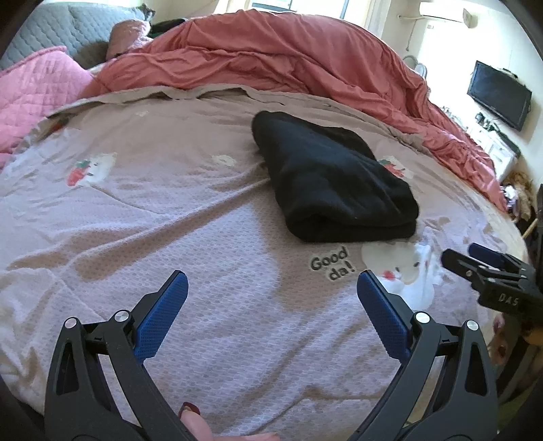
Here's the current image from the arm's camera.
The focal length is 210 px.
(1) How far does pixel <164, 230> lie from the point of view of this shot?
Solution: 166 millimetres.
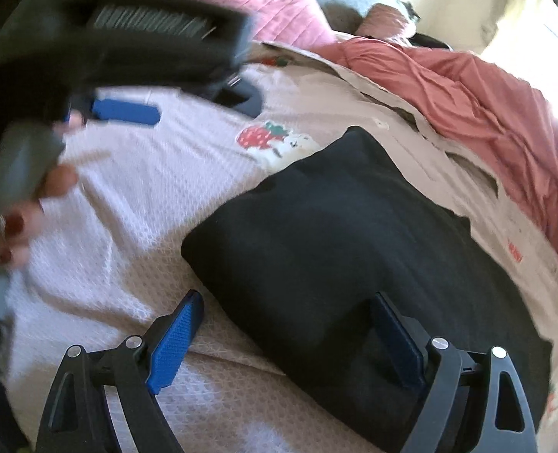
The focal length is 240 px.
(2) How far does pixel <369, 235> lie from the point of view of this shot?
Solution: 131 millimetres.
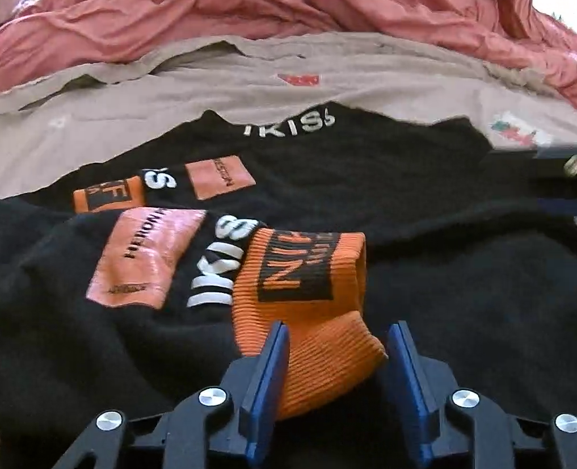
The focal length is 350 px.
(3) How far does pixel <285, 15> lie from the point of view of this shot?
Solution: 561 millimetres.
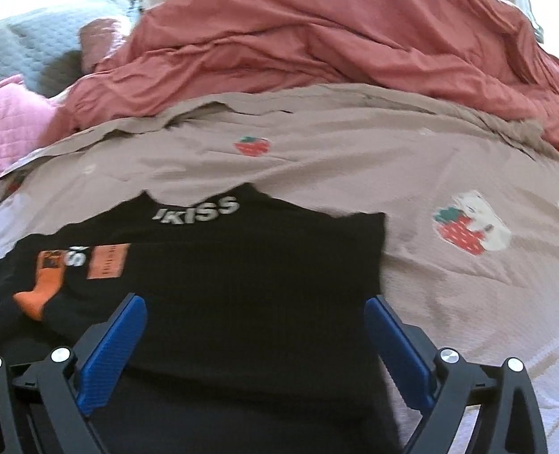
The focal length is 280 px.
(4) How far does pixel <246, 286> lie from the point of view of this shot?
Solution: 211 millimetres.
